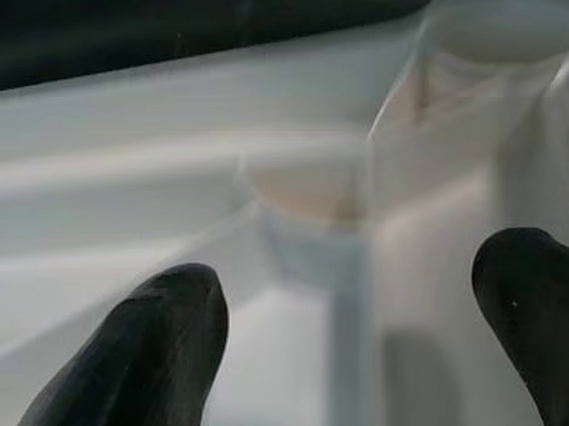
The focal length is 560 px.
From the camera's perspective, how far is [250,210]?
6.78 inches

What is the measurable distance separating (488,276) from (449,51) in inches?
5.10

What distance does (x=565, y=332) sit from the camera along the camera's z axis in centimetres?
7.4

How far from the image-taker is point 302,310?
15.6 centimetres

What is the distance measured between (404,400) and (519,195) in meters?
0.070

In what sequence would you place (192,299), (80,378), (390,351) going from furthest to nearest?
(390,351) → (192,299) → (80,378)

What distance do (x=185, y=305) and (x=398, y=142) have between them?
108 millimetres

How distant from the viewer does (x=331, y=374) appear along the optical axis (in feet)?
0.465

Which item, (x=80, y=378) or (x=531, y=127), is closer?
(x=80, y=378)

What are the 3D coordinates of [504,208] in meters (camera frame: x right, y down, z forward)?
(0.065, -0.001, 0.160)

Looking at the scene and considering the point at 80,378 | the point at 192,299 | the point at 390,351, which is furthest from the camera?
the point at 390,351

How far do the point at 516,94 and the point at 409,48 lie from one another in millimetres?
47

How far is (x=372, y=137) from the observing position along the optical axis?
0.173m

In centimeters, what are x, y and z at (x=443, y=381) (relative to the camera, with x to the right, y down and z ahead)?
(3.8, 4.1, 13.2)

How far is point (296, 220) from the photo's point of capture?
16.8 cm

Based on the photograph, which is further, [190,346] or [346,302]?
[346,302]

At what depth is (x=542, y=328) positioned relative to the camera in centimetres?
8.1

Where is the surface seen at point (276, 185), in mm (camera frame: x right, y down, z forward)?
(-2, -9, 178)

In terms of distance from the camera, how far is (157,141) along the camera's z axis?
205 mm

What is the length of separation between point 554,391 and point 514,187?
0.096 metres

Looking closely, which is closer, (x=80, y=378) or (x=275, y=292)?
(x=80, y=378)

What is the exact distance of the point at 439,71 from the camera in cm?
18.4

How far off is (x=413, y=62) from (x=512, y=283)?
0.387 feet
